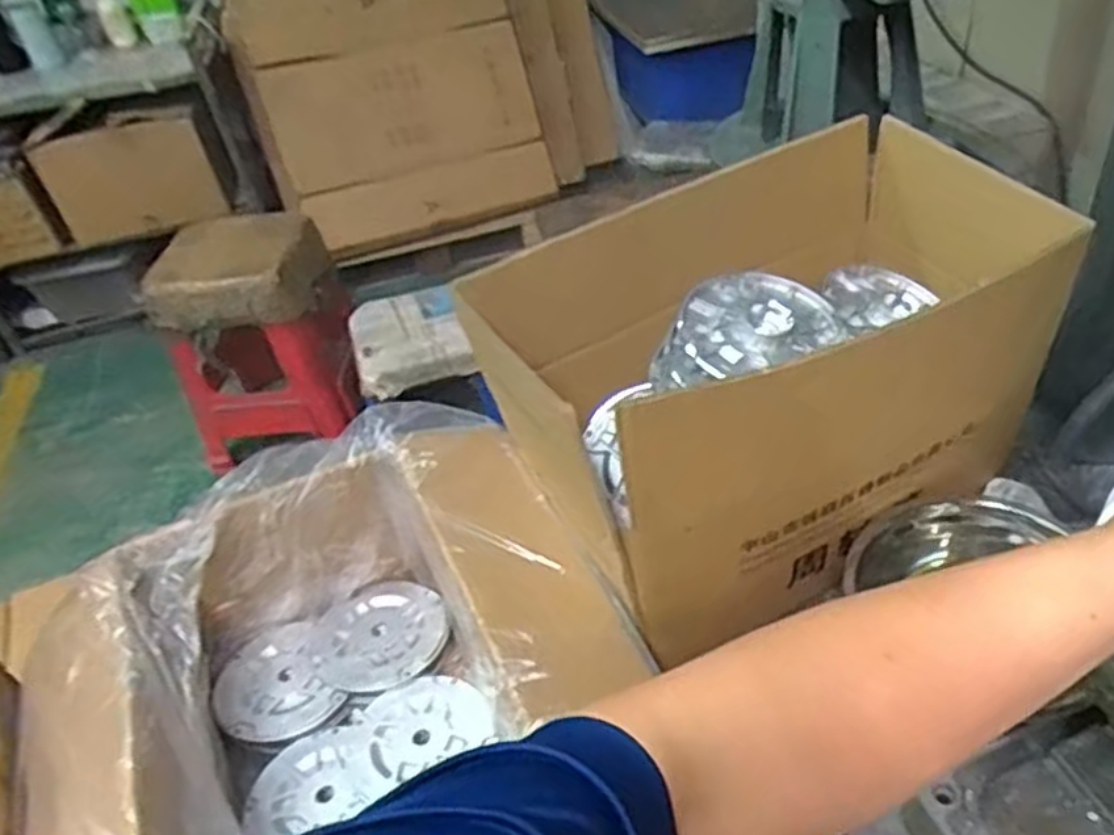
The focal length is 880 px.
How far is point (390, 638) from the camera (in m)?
0.912
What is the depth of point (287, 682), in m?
0.881
